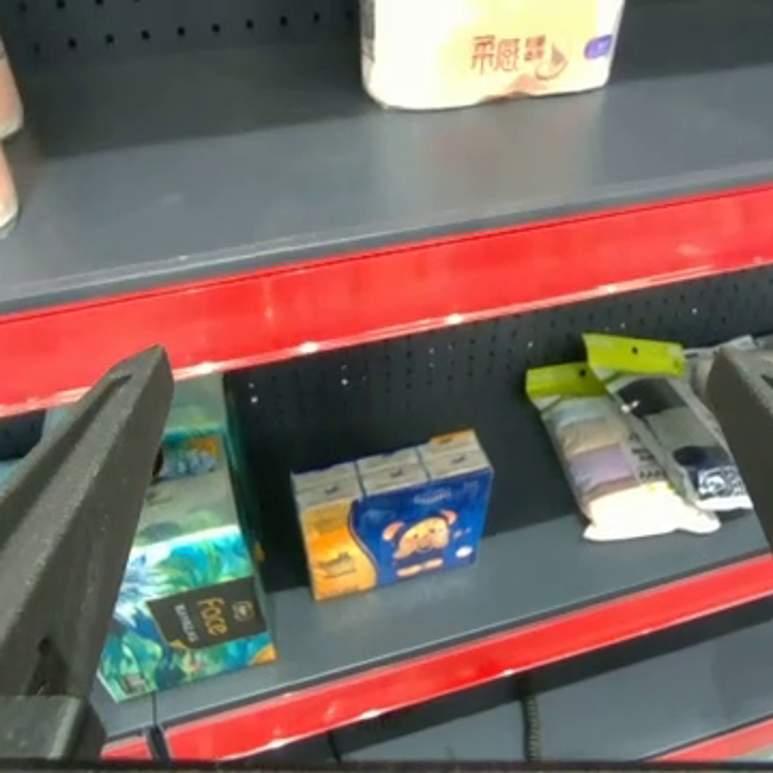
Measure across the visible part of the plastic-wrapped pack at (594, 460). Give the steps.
True span ≈ 22.3 cm
Edges: (526, 380), (657, 534)
Span in pixels = sqrt((657 - 526)^2 + (534 - 380)^2) = 202 px
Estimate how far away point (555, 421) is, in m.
0.77
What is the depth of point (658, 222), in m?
0.34
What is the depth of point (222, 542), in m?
0.46
